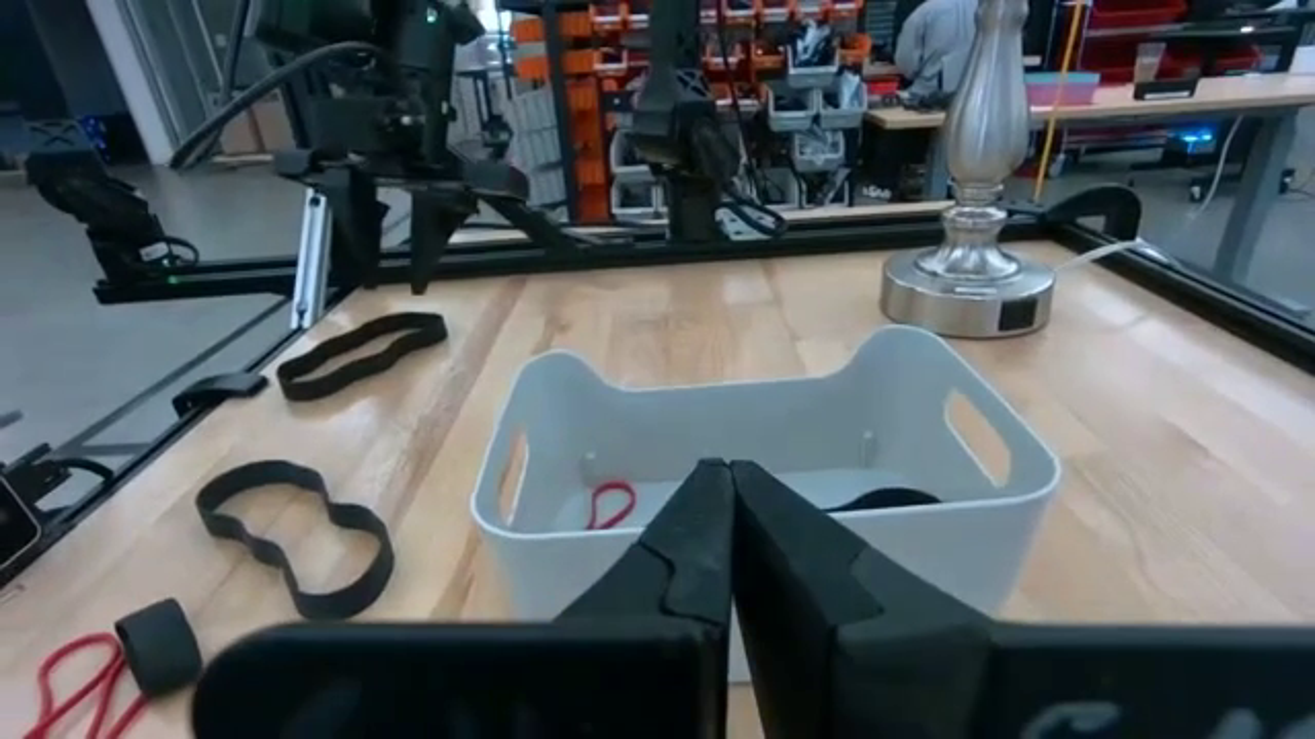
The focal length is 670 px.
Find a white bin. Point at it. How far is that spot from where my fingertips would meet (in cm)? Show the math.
Where the fingertips would meet: at (725, 484), depth ≈ 10.9 cm
White bin: at (847, 432), depth ≈ 32.2 cm
Ahead = object depth - fingertip depth = 32.2 - 10.9 = 21.3 cm
Right of the fingertips ≈ 8.0 cm
Down from the fingertips ≈ 1.1 cm
Total distance = √(ahead² + right² + down²) = √(21.3² + 8.0² + 1.1²) = 22.8 cm
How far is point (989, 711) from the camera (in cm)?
3.5
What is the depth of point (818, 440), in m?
0.324
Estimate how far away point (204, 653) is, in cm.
25.8
